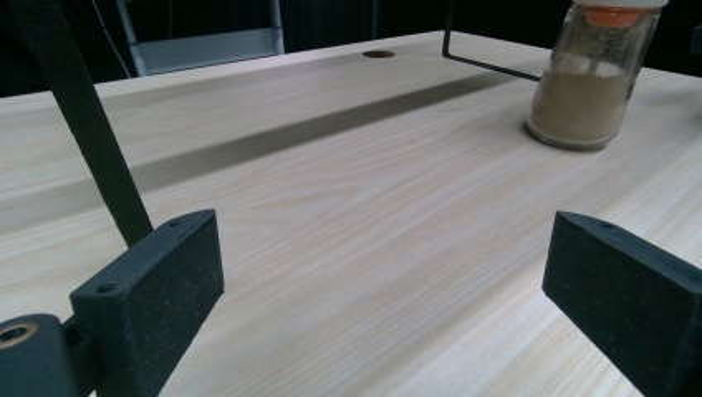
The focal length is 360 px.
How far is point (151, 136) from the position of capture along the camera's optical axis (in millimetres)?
397

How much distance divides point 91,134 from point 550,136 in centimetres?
39.6

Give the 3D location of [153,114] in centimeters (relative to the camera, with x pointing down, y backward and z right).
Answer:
(-10.7, -45.3, -25.1)

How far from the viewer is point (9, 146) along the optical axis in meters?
0.375

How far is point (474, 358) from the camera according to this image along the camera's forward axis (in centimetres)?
18.0

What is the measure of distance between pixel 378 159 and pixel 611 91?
0.228 m

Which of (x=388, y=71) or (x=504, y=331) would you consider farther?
(x=388, y=71)

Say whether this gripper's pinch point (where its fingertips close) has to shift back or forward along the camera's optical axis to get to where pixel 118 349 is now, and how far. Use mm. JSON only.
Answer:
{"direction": "back", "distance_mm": 49}

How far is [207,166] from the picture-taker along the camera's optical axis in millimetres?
343

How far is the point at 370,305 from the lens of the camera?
20.7 cm

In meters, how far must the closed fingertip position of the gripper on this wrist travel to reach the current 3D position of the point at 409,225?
0.160

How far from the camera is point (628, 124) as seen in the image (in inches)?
17.27

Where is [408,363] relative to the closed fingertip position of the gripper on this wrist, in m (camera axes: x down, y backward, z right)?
(0.074, -0.065, 0.019)

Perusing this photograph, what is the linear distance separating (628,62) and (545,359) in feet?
0.958

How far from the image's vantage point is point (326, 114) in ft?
1.491

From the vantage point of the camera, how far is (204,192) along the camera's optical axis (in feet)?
0.995

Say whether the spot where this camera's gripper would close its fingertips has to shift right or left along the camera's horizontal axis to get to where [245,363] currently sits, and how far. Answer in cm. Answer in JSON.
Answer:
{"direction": "left", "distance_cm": 6.2}

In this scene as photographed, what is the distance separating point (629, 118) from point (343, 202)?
412 millimetres

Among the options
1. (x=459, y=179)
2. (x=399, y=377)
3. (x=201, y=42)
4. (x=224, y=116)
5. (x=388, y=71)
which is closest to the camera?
(x=399, y=377)

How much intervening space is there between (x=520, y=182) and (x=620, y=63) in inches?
5.56

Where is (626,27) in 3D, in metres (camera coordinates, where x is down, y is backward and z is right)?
(-0.147, -0.304, 0.235)

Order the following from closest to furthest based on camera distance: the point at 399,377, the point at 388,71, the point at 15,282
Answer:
the point at 399,377
the point at 15,282
the point at 388,71

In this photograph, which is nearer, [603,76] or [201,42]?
[603,76]

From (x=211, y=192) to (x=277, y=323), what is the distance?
0.151m

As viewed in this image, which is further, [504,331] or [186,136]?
[186,136]

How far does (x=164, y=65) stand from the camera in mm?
1656

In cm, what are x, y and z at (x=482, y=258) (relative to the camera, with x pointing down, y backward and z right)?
(4.0, -24.1, 8.8)
